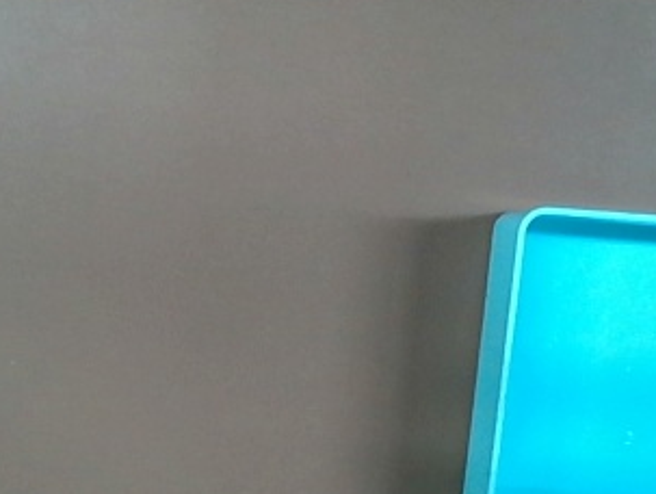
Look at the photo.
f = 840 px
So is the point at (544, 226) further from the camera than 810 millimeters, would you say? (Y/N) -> N
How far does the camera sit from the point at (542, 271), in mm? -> 573 millimeters
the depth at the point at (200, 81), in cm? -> 55.0 centimeters
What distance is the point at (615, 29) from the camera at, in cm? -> 55.7 centimeters
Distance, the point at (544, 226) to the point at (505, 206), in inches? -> 1.1 inches
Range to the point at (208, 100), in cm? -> 55.2 centimeters
